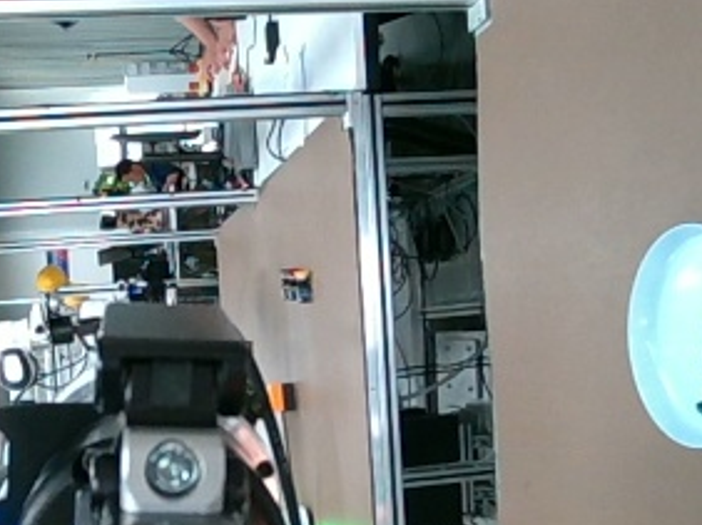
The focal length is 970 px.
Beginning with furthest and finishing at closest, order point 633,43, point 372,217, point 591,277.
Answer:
1. point 372,217
2. point 591,277
3. point 633,43

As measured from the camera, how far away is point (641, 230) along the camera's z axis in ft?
3.10

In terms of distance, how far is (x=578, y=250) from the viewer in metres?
1.06

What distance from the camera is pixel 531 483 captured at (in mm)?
1180

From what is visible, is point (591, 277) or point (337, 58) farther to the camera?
point (337, 58)

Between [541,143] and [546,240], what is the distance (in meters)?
0.11

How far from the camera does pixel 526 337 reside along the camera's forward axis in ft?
3.91

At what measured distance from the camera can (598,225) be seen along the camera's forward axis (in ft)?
3.33

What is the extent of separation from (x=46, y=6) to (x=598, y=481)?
841mm

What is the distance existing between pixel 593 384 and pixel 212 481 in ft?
3.00

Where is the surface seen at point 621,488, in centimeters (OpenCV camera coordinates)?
(26.6, 22.6, 98.0)

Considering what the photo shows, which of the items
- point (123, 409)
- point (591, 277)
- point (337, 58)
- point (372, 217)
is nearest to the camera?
point (123, 409)

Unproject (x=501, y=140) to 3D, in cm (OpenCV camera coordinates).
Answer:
(18.0, -14.6, 124.8)

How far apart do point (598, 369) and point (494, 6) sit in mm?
495

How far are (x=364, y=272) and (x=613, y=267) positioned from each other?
0.97m

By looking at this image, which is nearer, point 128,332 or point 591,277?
point 128,332

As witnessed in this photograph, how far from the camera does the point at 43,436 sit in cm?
29.0

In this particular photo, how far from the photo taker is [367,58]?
1.97m

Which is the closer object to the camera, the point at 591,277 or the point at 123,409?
the point at 123,409

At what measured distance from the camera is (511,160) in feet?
4.02

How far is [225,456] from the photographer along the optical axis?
0.542 ft

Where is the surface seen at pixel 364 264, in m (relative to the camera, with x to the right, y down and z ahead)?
(0.023, 0.008, 1.930)

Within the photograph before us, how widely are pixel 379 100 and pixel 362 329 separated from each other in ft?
1.48
